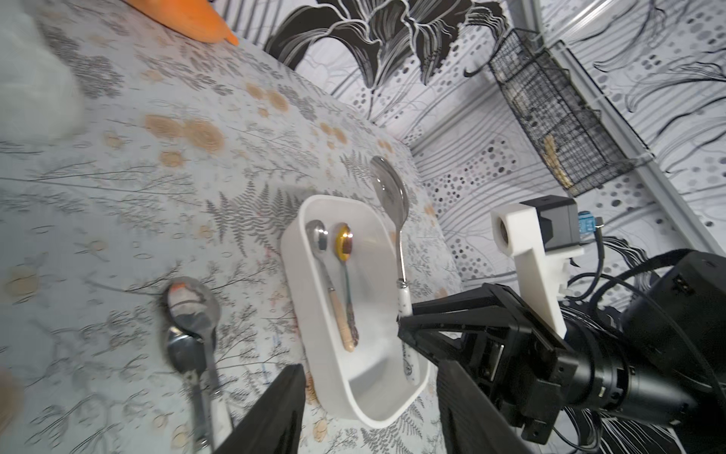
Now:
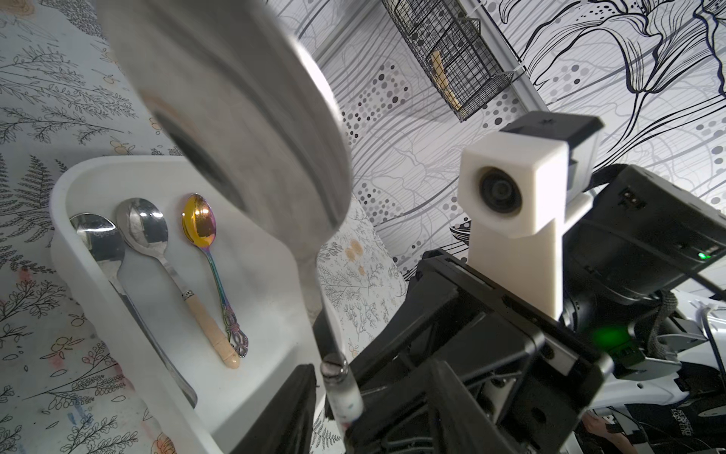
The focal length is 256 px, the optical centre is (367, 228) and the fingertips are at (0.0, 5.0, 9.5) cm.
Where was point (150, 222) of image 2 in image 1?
[322, 236]
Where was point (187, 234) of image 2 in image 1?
[336, 249]
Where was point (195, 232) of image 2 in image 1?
[340, 249]
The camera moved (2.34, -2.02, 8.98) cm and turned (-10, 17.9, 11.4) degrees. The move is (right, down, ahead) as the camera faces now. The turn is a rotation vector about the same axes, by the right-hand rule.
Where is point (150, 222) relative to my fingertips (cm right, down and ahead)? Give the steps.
Match in image 1: (322, 236)
Lens distortion: small
Without the rotation = (322, 236) rotated by (10, -17.9, -11.4) degrees = (229, 208)
Disparity in x = 229 - 150 = 79 px
Pixels from centre = 229 - 367 = -138 px
Depth = (focal length * move right - pixels from centre * move ahead) / disparity = (256 * 2.34 - (-138) * 8.98) / 79 = (599.04 - (-1239.24)) / 79 = 1838.28 / 79 = 23.3 cm
Right of the camera = (x - centre x) * depth / focal length = (150 - 367) * 23.3 / 256 = -19.8 cm
Down from the camera = (y - centre y) * depth / focal length = (222 - 228) * 23.3 / 256 = -0.5 cm
Offset = (right, down, depth) - fingertips = (-19.8, -0.5, 23.3) - (0.0, 5.0, 9.5) = (-19.8, -5.5, 13.8) cm
Between the fingers? no
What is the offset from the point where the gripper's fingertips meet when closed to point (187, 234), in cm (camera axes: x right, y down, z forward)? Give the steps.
Match in image 1: (336, 249)
Lens distortion: small
Without the rotation = (336, 249) rotated by (10, -17.9, -11.4) degrees = (250, 219)
Disparity in x = 250 - 187 = 63 px
Pixels from centre = 250 - 367 = -117 px
Depth = (focal length * move right - pixels from centre * move ahead) / disparity = (256 * 2.34 - (-117) * 8.98) / 63 = (599.04 - (-1050.66)) / 63 = 1649.7 / 63 = 26.2 cm
Right of the camera = (x - centre x) * depth / focal length = (187 - 367) * 26.2 / 256 = -18.4 cm
Down from the camera = (y - centre y) * depth / focal length = (234 - 228) * 26.2 / 256 = 0.6 cm
Offset = (right, down, depth) - fingertips = (-18.4, 0.6, 26.2) - (0.0, 5.0, 9.5) = (-18.4, -4.4, 16.7) cm
Between the fingers? no
